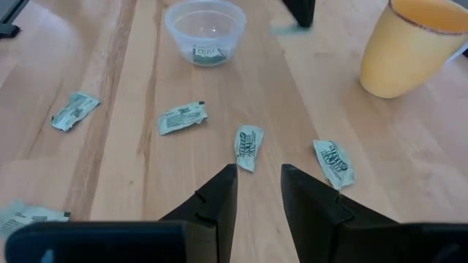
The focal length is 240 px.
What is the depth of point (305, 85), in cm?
32.1
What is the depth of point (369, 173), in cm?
24.6
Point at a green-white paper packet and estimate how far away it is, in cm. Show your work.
Position in the image: (332, 156)
Edge pixels: (323, 140), (346, 185)
Size in the image = √((346 − 323)² + (185 − 140)²) = 51 px
Real size ≈ 5.2 cm
Distance = focal length × real size / size in the image = 240 × 5.2 / 51 = 24.5 cm
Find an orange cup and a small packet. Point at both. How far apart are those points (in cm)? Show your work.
Orange cup: pixel (420, 33), depth ≈ 23.2 cm
Small packet: pixel (186, 115), depth ≈ 27.1 cm
Gap across the image ≈ 25.3 cm
Depth gap = 27.1 − 23.2 = 3.9 cm
Straight-line distance = √(gap across the image² + depth gap²) = √(25.3² + 3.9²) = 25.6 cm
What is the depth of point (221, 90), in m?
0.308
